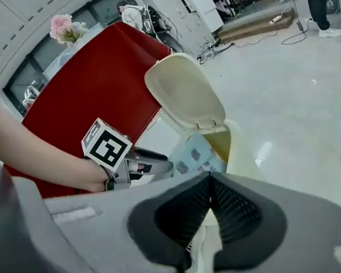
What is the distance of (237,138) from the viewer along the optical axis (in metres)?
0.294

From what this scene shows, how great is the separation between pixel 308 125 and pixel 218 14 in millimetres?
3364

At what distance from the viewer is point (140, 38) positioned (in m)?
0.292

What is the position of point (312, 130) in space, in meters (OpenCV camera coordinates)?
(0.691, 0.009, 0.406)

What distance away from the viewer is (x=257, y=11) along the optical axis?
5.019ft

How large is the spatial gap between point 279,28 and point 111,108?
93.18 inches

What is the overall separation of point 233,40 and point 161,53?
8.277ft

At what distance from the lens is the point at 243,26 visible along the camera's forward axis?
5.460 ft

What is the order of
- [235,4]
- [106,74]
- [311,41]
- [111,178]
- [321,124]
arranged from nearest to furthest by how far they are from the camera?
[111,178], [106,74], [321,124], [311,41], [235,4]

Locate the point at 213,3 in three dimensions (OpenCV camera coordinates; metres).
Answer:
(0.793, -3.093, 1.959)

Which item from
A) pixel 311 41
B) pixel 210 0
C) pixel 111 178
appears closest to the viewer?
pixel 111 178

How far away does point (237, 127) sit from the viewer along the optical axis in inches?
12.45

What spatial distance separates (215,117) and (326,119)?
0.649m

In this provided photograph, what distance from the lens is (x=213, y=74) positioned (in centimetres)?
149.6

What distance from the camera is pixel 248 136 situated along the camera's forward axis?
0.689 m

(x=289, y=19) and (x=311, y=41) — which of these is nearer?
(x=311, y=41)

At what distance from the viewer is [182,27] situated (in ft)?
6.939

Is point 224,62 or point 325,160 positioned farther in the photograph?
point 224,62

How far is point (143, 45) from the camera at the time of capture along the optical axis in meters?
0.298

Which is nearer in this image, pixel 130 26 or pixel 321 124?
pixel 130 26

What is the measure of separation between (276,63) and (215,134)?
1132 millimetres

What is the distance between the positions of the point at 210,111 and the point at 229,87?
38.20 inches

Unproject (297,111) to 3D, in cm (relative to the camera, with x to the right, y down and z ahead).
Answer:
(71.3, -11.3, 50.8)
